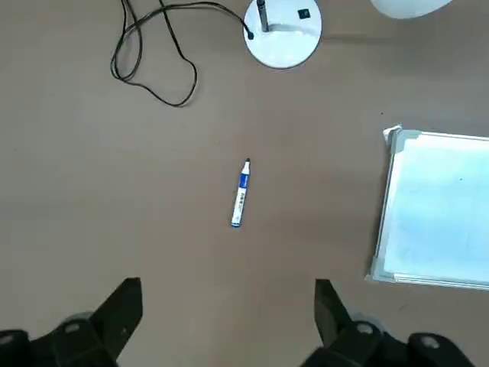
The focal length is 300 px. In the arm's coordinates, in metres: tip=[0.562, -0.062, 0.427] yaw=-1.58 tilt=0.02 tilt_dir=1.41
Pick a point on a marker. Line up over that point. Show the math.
Marker: at (245, 172)
Going straight down, the gripper lands at: (249, 186)
Offset right in the picture: about -0.006 m
Offset up in the picture: about 0.028 m
Picture right, in the arm's axes = (cos(yaw), sin(yaw)) = (cos(-1.58), sin(-1.58)) = (-0.009, -1.000)
Picture up, in the arm's axes = (-sin(yaw), cos(yaw)) = (1.000, -0.009)
Move = offset right * picture right + offset up * picture up = -0.006 * (-0.009, -1.000) + 0.028 * (1.000, -0.009) = (0.028, 0.006) m
Goal = tip + move = (0.562, -0.062) + (0.028, 0.006) = (0.590, -0.056) m
Length of the move = sqrt(0.028^2 + 0.006^2) = 0.029 m
Lined up before the move (within 0.02 m)? 0.029 >= 0.02, so no
